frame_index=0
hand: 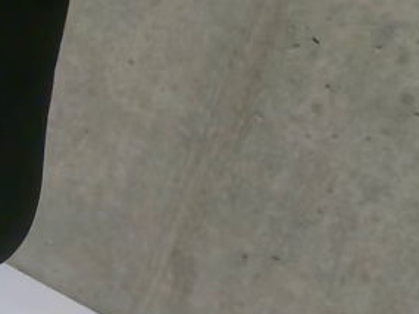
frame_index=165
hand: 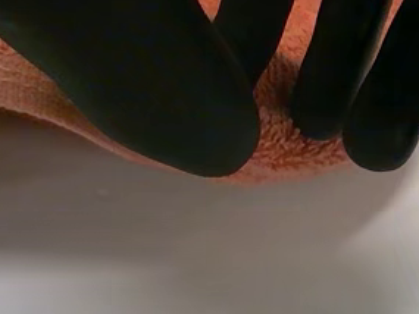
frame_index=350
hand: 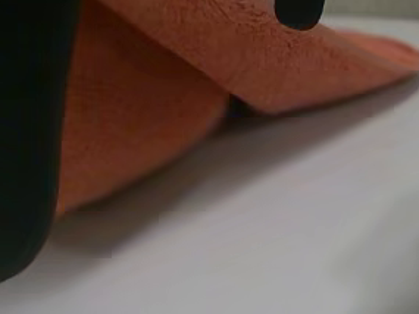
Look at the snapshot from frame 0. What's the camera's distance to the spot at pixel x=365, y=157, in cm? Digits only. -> 65.2
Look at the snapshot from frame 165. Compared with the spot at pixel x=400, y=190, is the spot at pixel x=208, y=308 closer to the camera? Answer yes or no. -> Yes.
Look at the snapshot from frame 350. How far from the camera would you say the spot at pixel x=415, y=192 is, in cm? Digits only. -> 27.4
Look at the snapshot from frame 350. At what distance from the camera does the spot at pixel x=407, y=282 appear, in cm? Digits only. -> 21.3
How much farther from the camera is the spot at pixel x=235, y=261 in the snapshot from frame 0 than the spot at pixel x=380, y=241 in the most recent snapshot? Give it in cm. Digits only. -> 46.7
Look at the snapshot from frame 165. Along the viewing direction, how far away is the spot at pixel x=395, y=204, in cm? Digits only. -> 21.5
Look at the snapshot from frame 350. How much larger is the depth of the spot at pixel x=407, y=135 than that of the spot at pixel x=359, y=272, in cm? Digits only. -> 11.4
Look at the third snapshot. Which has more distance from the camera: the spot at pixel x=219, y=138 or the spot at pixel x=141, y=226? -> spot at pixel x=219, y=138
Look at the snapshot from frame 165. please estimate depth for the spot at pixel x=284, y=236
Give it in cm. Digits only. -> 19.0
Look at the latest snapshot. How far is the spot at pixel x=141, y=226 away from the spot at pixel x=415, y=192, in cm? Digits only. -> 13.3
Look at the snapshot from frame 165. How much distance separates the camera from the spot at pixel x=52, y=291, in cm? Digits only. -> 15.8
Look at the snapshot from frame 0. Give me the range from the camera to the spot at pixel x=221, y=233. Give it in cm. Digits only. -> 71.5
